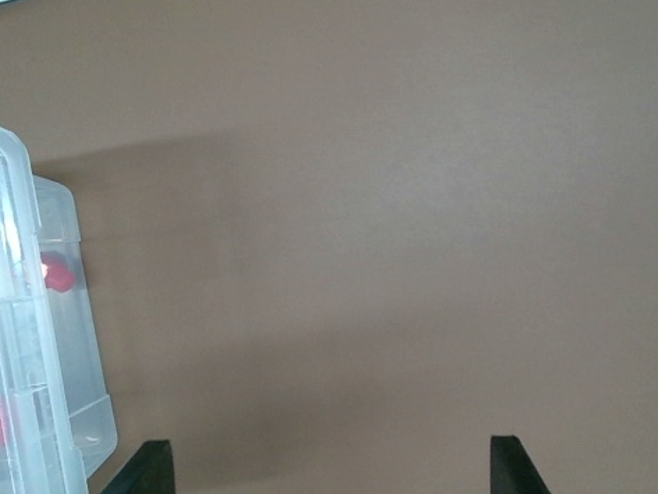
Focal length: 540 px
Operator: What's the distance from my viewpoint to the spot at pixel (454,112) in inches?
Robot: 24.2 inches.
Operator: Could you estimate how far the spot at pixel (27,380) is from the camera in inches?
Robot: 19.8 inches.
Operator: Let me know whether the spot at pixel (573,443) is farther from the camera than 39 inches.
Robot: Nope.
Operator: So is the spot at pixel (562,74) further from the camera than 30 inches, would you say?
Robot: Nope.
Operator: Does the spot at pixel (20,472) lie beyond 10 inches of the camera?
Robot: Yep.
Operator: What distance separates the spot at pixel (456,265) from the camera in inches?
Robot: 24.3 inches.
